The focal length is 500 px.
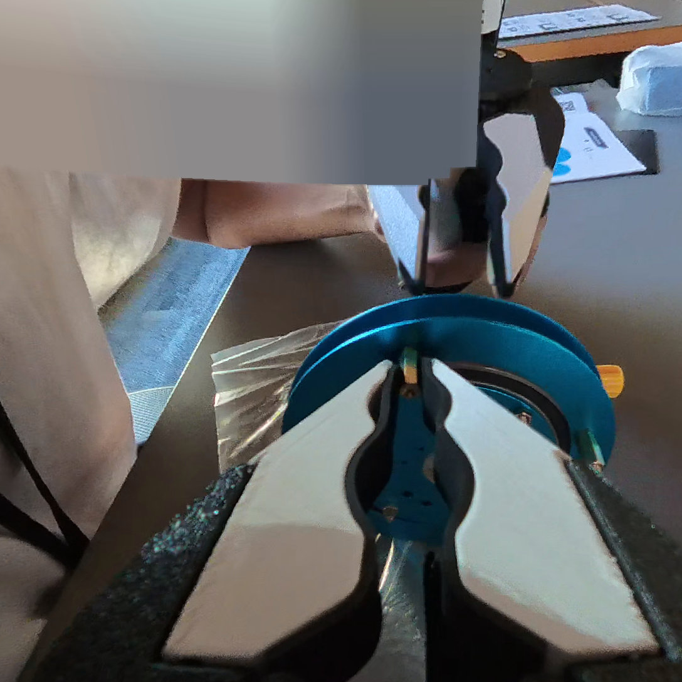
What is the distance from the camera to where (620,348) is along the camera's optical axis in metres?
0.291

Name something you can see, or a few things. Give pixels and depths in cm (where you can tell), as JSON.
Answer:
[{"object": "clear plastic bag", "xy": [251, 387]}, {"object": "thin blue bracket", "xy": [409, 455], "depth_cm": 16.4}]

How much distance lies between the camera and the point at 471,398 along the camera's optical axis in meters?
0.109

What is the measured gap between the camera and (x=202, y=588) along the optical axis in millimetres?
71

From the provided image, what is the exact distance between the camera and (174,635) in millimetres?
64

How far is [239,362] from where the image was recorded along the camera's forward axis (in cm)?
36.4

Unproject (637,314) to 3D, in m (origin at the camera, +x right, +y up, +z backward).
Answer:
(0.198, 0.017, -0.315)

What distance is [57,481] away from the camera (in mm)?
275

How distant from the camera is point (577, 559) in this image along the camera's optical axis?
0.067 m

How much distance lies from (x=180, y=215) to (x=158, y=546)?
17.66 inches

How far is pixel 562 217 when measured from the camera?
44.7 cm

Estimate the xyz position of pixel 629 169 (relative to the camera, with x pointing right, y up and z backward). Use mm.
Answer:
(291, 168, -495)
